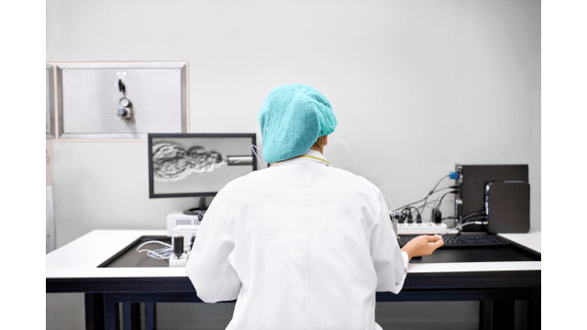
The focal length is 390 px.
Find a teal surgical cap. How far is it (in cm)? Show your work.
Position in the image: (293, 121)
Edge pixels: (263, 158), (321, 93)
Size in the image = √((321 - 263)² + (158 - 93)²) = 87 px
Real size ≈ 21.7 cm
Depth = focal length × real size / size in the image = 390 × 21.7 / 87 = 97.3 cm
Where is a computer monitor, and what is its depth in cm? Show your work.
Position in the image: (197, 163)
Edge pixels: (149, 171), (252, 153)
Size in the image = √((252 - 149)² + (171 - 153)²) = 105 px
Real size ≈ 46.3 cm
Depth = focal length × real size / size in the image = 390 × 46.3 / 105 = 172.0 cm
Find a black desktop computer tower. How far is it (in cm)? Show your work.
Position in the image: (478, 185)
Edge pixels: (455, 210), (526, 165)
Size in the image = √((526 - 455)² + (210 - 165)²) = 84 px
Real size ≈ 38.3 cm
Depth = focal length × real size / size in the image = 390 × 38.3 / 84 = 177.8 cm
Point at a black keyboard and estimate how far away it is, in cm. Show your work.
Position in the image: (461, 240)
Edge pixels: (397, 239), (508, 243)
Size in the image = √((508 - 397)² + (243 - 239)²) = 111 px
Real size ≈ 45.3 cm
Depth = focal length × real size / size in the image = 390 × 45.3 / 111 = 159.2 cm
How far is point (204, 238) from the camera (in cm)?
99.7
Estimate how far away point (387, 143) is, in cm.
186.5
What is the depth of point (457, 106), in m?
1.859
